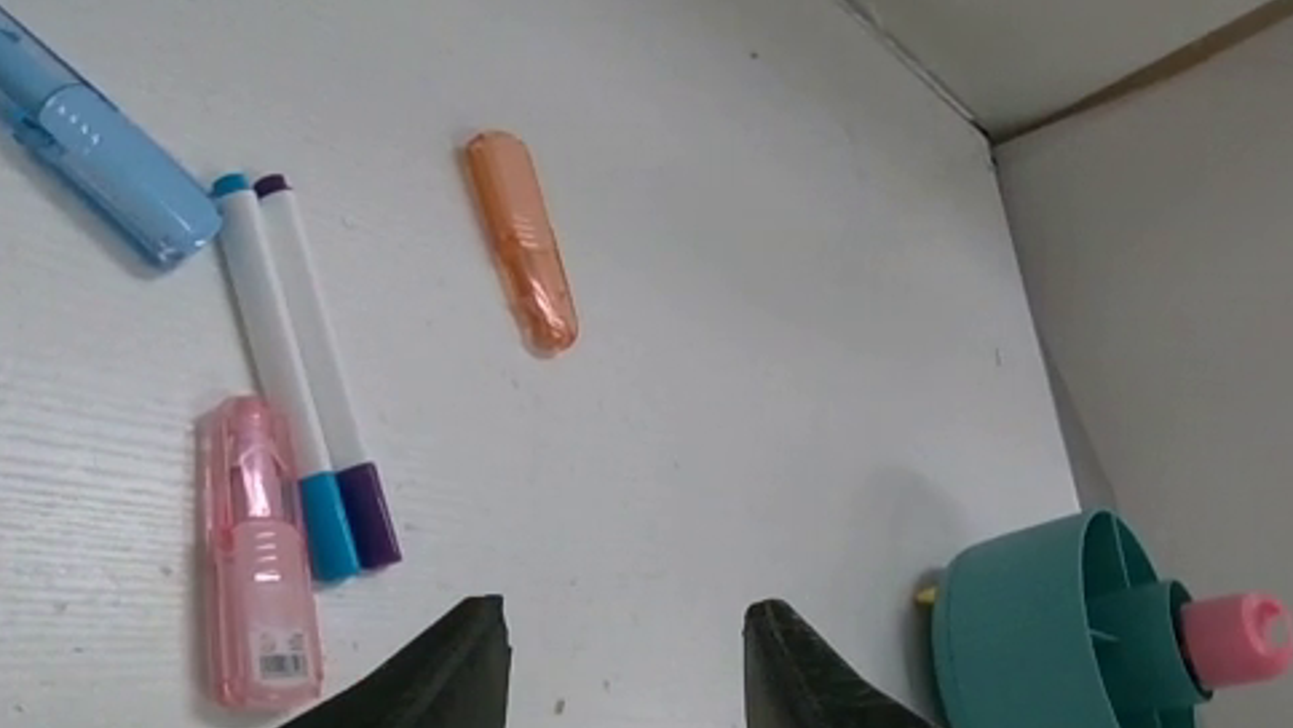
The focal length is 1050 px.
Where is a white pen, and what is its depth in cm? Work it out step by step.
Pixel: (242, 239)
Edge pixels: (225, 179), (340, 580)
Span in the image = sqrt((340 - 225)^2 + (580 - 179)^2) = 417 px
Physical span ≈ 12.2 cm
Depth = focal length * physical span / span in the image = 1050 * 12.2 / 417 = 30.7 cm
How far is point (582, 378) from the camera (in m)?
0.408
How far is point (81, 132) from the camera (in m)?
0.265
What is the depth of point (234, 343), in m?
0.296
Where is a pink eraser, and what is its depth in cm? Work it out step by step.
Pixel: (1235, 635)
Edge pixels: (1183, 648), (1291, 631)
Span in the image = sqrt((1291 - 1183)^2 + (648 - 631)^2) = 109 px
Physical span ≈ 5.0 cm
Depth = focal length * physical span / span in the image = 1050 * 5.0 / 109 = 48.2 cm
